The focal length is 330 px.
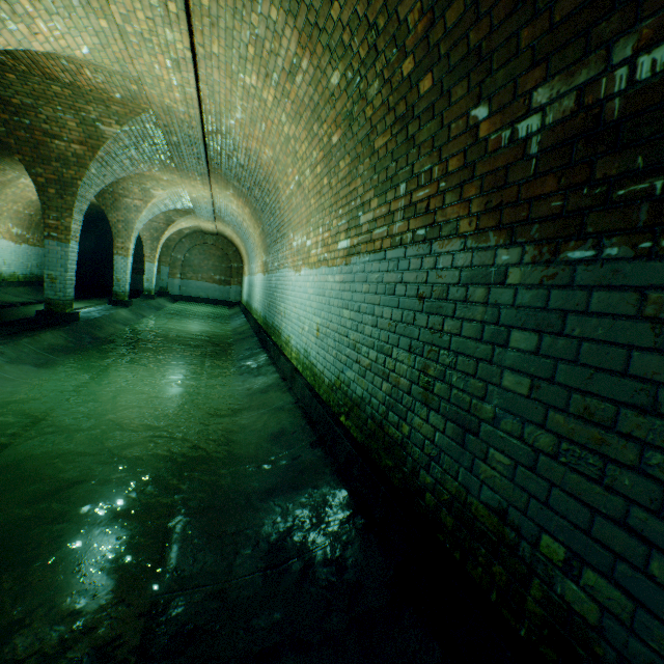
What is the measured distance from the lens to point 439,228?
2025 mm

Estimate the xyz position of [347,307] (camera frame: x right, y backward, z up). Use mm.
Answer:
(156, -3439, 253)

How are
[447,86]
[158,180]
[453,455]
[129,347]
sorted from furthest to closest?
[158,180] → [129,347] → [447,86] → [453,455]

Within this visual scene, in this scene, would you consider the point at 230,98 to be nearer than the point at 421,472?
No

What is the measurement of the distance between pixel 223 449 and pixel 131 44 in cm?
515

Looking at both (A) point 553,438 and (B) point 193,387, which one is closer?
(A) point 553,438

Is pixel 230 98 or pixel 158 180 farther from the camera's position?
pixel 158 180

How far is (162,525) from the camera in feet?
8.49

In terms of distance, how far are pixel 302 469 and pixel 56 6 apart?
5.62 metres

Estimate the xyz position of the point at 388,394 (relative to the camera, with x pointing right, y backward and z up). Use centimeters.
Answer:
(42, -248, -47)

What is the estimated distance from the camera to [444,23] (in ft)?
6.04

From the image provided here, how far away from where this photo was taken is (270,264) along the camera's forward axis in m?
9.33

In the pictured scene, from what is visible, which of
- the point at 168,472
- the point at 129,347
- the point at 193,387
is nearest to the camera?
the point at 168,472

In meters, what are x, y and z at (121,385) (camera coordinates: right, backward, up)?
(-3.48, -5.50, -0.89)

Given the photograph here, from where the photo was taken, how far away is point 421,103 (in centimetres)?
216

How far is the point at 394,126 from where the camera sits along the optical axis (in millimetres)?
2496

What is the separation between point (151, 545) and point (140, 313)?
11.8 m

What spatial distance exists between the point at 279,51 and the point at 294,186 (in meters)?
2.07

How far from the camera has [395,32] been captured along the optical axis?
220 cm

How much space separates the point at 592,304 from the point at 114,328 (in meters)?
10.5

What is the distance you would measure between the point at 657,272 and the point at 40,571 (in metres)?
3.44

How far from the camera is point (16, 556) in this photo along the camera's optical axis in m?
2.15

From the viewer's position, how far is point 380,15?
7.40ft
